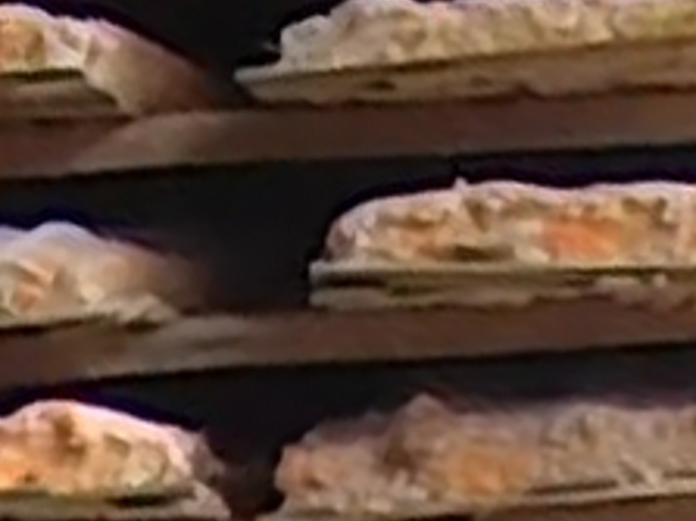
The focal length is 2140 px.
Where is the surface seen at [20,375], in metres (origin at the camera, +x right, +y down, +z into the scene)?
(-0.125, 0.044, 0.826)

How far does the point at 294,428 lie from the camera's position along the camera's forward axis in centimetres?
86.7

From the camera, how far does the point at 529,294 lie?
0.777m

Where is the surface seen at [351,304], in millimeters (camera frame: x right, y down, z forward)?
(1, 16, 777)

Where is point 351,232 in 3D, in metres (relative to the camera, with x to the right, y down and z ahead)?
(0.001, -0.010, 0.771)

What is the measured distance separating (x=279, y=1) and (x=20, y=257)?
15.5 centimetres

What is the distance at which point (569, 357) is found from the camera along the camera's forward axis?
81.4 cm

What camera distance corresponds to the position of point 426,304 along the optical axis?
0.787 metres

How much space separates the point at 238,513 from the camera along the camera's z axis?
0.802m

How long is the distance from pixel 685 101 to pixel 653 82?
2.0cm

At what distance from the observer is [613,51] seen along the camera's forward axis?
2.542ft

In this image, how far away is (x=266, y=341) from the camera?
832mm

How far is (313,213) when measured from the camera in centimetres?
86.6

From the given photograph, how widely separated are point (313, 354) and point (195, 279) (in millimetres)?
86

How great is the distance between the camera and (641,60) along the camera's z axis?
0.779 m

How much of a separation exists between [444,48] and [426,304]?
94mm
